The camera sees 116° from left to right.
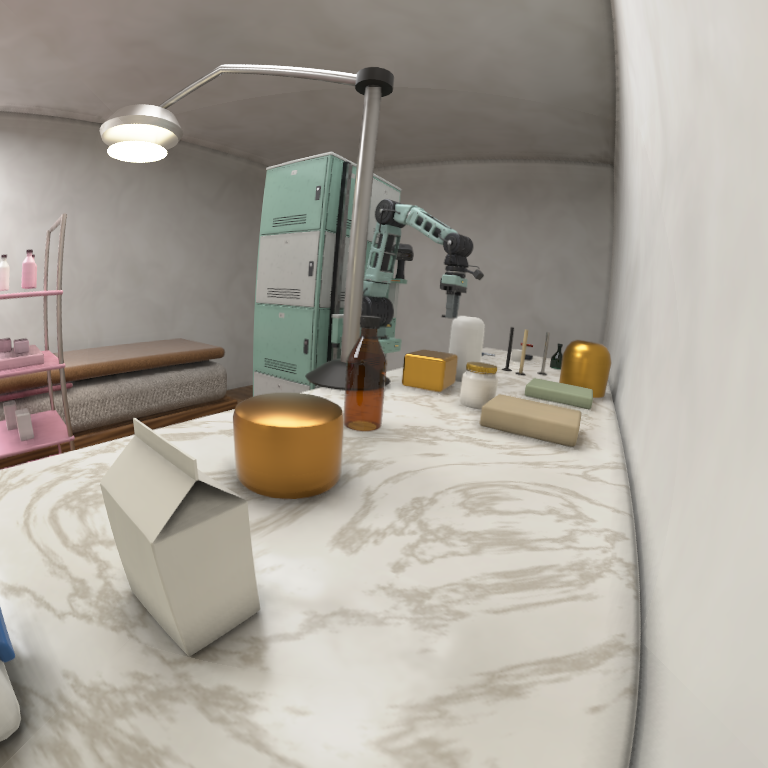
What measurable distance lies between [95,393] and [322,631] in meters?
2.56

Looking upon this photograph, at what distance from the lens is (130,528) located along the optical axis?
20.1 cm

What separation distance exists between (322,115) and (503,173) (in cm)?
180.4

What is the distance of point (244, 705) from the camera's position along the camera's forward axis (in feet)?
0.58

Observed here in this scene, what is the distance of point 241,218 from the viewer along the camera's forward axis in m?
3.77

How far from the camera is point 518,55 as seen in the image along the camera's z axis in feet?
4.84

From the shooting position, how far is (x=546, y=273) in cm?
317.4

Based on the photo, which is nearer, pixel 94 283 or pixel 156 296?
pixel 94 283

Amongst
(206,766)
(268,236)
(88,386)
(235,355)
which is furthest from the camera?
(235,355)

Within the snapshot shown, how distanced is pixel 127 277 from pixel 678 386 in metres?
3.79

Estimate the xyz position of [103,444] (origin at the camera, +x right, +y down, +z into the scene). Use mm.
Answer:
(-482, 104, 520)

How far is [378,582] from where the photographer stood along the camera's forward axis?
12.91 inches

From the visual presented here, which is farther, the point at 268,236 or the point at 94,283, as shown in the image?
the point at 94,283

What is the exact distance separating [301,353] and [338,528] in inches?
43.93

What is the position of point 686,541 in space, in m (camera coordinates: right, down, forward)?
(0.263, 0.137, 0.234)

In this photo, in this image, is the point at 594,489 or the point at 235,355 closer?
the point at 594,489

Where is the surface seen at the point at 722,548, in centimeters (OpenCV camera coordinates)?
(22.8, 11.1, 16.5)

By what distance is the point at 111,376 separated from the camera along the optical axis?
7.338ft

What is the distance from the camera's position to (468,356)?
1.24 meters

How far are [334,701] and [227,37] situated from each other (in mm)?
2652

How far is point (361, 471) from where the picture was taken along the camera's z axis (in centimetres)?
56.2

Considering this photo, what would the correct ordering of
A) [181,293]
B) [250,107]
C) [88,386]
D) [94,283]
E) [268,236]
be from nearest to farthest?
[268,236] < [88,386] < [250,107] < [94,283] < [181,293]

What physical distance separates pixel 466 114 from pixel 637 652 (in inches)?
125.46
